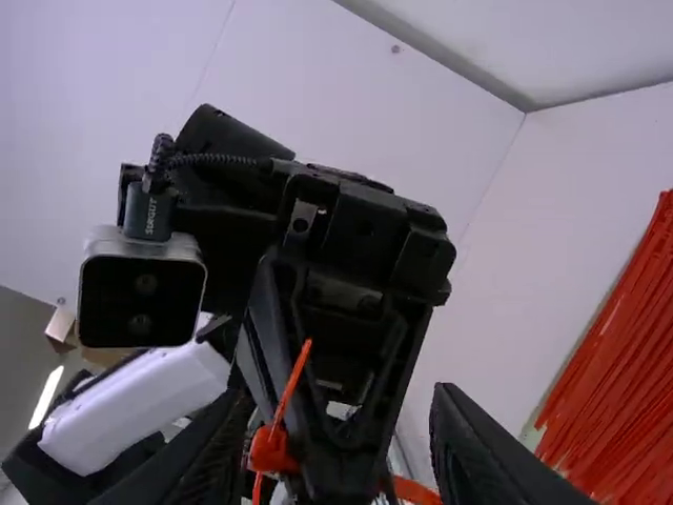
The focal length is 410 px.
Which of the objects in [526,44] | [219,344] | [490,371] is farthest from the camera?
[526,44]

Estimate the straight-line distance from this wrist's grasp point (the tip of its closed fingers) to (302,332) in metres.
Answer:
0.037

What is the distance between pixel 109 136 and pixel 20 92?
0.531ft

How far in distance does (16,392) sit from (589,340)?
363.0 cm

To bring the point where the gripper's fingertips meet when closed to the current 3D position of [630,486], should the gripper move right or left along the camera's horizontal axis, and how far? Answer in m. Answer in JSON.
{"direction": "right", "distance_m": 0.258}

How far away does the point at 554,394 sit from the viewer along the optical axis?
1.561 feet

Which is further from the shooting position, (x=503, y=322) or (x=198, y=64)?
(x=198, y=64)

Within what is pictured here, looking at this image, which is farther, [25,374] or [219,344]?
[25,374]

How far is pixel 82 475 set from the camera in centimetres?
32.1

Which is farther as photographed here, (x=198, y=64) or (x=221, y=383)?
(x=198, y=64)

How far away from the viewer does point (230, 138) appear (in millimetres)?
217

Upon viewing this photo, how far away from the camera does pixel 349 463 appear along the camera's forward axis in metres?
0.103

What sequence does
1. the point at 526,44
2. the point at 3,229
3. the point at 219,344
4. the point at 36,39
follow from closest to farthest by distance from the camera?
the point at 219,344 < the point at 526,44 < the point at 36,39 < the point at 3,229

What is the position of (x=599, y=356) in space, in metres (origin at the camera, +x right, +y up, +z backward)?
(0.283, -0.107, -0.441)

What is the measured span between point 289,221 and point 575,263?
0.506 m

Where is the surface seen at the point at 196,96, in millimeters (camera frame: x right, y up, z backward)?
(-262, 298, -759)

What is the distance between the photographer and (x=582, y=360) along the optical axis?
0.460 m

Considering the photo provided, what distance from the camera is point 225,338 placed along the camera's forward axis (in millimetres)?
268

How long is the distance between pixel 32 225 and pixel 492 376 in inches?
34.09

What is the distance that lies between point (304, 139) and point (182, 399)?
602mm

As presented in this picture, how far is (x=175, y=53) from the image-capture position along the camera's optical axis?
2.428 ft

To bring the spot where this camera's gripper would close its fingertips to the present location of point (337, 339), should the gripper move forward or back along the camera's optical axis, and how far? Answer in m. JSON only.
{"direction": "forward", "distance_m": 0.052}

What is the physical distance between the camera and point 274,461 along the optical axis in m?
0.105

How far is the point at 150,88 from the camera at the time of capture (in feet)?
2.457

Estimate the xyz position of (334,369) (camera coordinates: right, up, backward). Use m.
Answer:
(-0.001, -0.041, -0.152)

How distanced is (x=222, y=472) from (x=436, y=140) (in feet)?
2.721

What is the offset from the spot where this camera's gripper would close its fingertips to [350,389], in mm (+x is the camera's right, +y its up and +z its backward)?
(4, -16, -62)
